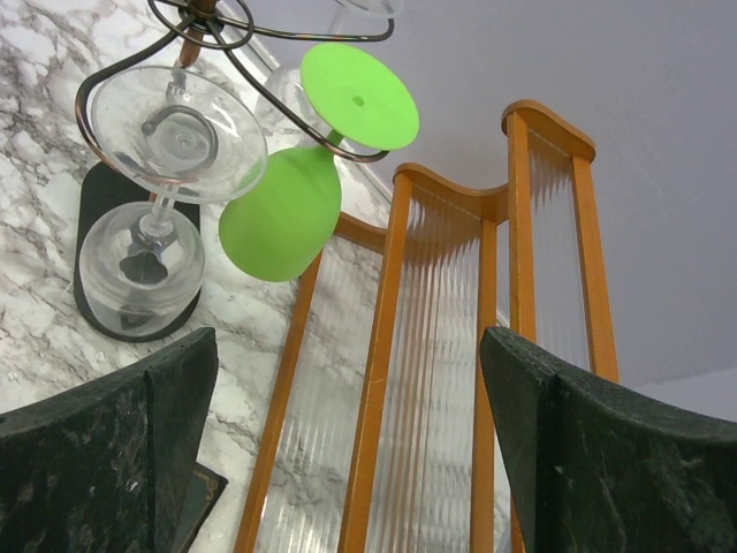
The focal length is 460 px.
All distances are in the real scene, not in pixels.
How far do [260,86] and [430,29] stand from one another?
0.40 metres

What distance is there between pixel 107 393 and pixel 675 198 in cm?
58.9

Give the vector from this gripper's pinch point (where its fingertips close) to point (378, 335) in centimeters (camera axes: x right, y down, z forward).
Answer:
(1.4, 3.4, 26.5)

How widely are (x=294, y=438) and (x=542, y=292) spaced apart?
30.5 centimetres

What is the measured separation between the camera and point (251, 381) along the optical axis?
0.50 m

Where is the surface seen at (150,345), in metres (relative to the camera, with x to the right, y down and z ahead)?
(-0.227, 0.068, 0.465)

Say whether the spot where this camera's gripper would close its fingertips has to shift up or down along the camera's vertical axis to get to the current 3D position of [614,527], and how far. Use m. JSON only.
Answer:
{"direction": "down", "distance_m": 0.022}

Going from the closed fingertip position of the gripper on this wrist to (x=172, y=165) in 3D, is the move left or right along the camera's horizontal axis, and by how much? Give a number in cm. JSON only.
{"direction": "left", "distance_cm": 7.5}

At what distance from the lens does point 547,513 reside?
0.10 meters

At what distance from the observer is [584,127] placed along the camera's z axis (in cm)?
52.1

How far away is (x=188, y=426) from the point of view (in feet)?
0.40

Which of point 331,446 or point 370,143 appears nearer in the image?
point 370,143

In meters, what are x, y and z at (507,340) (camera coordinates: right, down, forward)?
(0.038, 0.017, 0.127)

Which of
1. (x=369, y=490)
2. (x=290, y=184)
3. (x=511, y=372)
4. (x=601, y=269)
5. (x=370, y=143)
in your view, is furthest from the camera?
(x=601, y=269)

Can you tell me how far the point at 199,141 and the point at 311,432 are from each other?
39.2 centimetres

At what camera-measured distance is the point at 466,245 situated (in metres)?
0.57

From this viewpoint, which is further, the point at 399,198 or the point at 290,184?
the point at 399,198

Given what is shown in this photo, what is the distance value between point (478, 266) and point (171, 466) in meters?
0.47

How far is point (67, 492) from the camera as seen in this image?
2.83 inches

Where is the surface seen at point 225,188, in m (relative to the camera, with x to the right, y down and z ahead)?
(-0.062, -0.038, 0.191)

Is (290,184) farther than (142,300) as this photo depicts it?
Yes

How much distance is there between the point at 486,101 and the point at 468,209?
142 millimetres

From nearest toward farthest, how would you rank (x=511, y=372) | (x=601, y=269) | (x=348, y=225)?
(x=511, y=372)
(x=601, y=269)
(x=348, y=225)

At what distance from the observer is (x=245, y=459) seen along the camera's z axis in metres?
0.47

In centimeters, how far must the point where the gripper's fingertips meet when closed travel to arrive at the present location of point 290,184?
17.7

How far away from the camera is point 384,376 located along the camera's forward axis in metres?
0.40

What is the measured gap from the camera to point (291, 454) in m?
0.49
